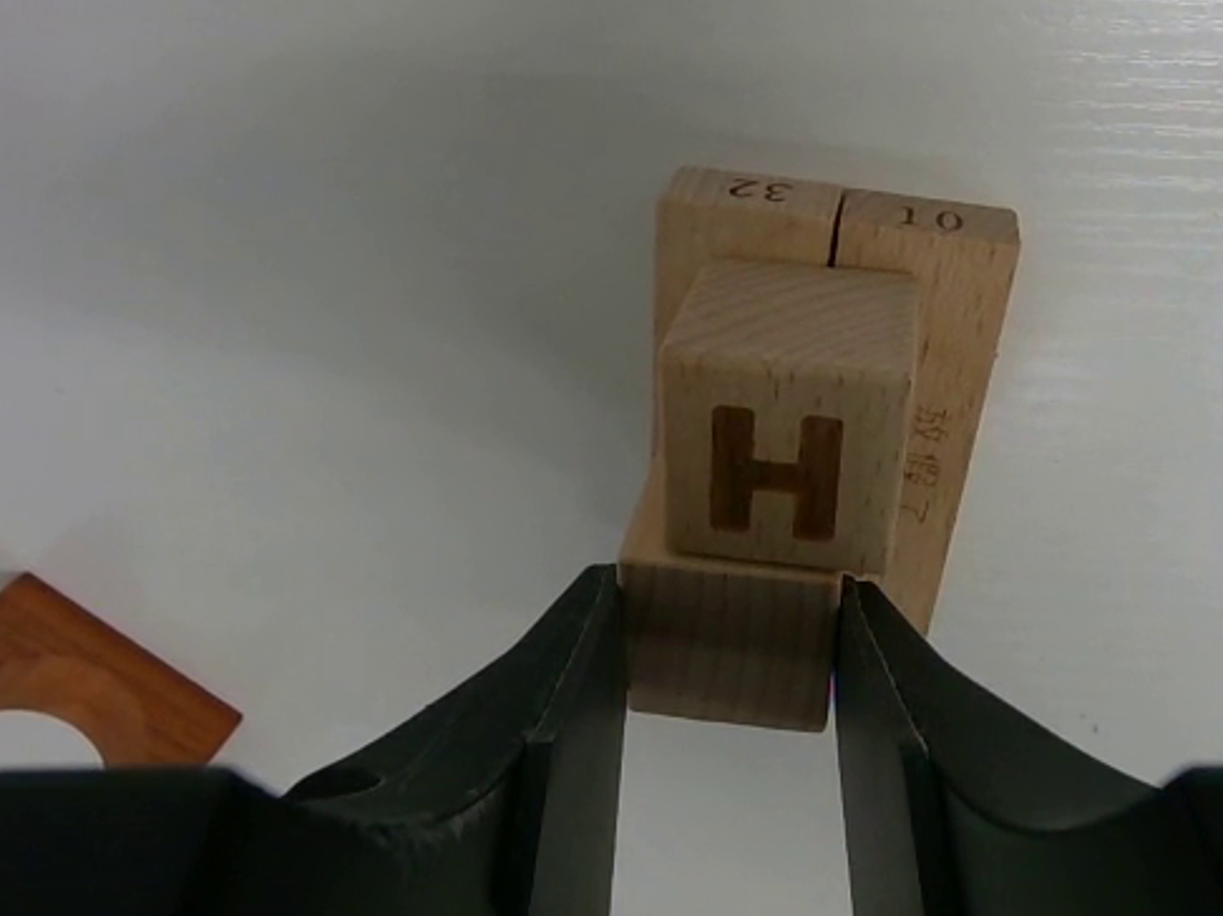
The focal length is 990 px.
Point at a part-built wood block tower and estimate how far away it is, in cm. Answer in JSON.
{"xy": [824, 313], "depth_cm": 12.3}
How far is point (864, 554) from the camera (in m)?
0.126
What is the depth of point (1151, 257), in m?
0.142
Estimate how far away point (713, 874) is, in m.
0.240
